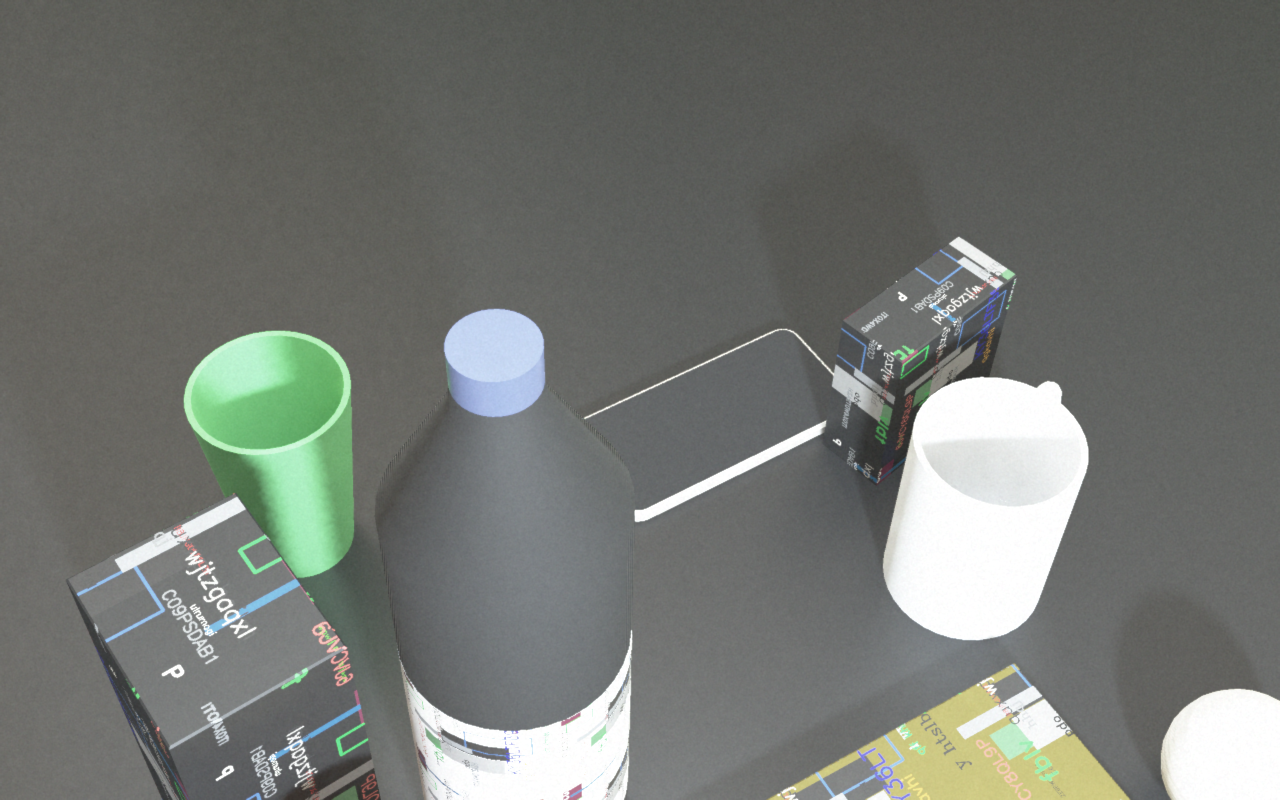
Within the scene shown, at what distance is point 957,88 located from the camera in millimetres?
1068

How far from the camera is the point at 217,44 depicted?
3.554 ft

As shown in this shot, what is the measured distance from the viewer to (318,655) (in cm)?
57.4

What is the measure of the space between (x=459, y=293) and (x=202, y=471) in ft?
0.597

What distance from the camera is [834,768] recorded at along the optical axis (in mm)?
720

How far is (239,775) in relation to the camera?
58.7cm

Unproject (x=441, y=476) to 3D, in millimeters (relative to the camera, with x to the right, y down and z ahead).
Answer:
(-62, 24, 509)

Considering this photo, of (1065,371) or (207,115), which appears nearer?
(1065,371)

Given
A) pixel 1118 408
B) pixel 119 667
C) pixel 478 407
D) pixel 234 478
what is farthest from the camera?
pixel 1118 408

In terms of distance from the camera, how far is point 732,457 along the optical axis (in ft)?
2.790

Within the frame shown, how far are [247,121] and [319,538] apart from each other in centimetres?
36.2

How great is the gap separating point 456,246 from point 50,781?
0.384 metres

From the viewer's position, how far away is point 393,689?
30.13 inches

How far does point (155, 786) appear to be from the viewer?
2.397 feet

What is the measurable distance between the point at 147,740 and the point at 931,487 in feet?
1.145

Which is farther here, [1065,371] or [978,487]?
[1065,371]

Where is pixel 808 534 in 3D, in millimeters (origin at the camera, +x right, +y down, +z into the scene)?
(86, 69, 829)

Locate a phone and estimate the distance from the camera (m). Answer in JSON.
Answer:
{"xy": [718, 419], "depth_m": 0.867}

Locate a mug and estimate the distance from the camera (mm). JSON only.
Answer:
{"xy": [970, 542], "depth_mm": 733}
